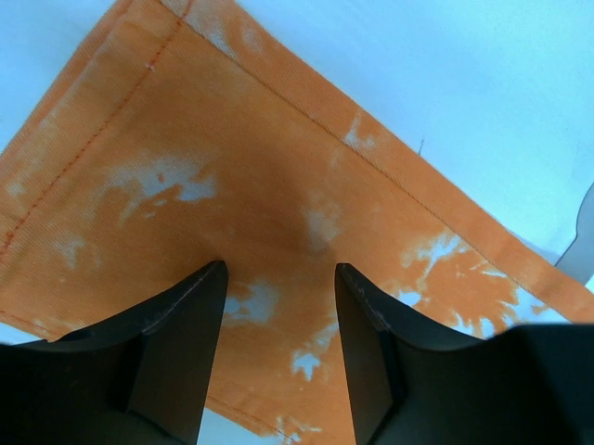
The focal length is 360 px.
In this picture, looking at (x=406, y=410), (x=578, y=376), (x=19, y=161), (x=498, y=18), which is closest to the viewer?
(x=578, y=376)

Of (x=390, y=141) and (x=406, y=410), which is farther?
(x=390, y=141)

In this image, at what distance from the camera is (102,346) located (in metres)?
0.06

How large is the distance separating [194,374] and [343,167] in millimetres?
94

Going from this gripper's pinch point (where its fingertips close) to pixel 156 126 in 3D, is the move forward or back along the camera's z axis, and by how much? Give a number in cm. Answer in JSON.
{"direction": "back", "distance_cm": 2.2}

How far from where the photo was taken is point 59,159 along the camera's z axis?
12.4cm

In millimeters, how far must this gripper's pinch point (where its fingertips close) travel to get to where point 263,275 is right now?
10

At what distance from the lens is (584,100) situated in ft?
0.55

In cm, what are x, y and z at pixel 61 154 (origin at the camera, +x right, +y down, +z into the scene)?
(-8.0, -2.6, 12.4)

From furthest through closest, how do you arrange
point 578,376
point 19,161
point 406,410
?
point 19,161, point 406,410, point 578,376

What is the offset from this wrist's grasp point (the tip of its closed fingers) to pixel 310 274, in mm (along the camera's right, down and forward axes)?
(13, 3, 10)

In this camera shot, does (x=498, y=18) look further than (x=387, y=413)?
Yes

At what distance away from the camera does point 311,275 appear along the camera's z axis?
16.0 centimetres

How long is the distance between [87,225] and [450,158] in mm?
151

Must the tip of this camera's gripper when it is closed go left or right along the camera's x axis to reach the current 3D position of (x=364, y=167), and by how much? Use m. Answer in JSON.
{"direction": "right", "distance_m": 0.035}

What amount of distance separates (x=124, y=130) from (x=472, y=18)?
140 millimetres

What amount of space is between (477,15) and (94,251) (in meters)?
0.17

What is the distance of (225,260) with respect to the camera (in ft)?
0.49

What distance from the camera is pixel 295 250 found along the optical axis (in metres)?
0.15

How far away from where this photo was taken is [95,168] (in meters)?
0.13

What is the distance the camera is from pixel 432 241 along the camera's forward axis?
169 mm

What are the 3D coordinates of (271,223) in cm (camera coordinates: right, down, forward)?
(-0.9, -0.2, 14.8)

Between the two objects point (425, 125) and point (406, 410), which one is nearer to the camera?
point (406, 410)

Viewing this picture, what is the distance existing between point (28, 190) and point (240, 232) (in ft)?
0.25

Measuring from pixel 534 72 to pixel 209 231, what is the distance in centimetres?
15.5

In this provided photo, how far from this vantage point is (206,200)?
5.50 inches

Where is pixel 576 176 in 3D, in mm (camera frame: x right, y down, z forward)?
(142, -26, 179)
